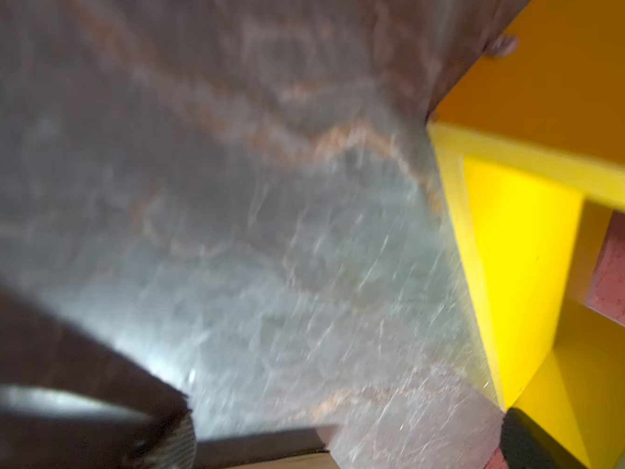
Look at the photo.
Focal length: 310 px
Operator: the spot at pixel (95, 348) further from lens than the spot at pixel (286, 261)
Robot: no
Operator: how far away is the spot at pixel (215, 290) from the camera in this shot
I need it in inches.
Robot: Roughly 3.5 inches from the viewpoint.
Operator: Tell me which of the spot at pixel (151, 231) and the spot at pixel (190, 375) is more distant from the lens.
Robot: The spot at pixel (190, 375) is deeper.
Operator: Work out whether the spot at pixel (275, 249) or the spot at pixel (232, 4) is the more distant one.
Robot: The spot at pixel (275, 249) is the farther one.
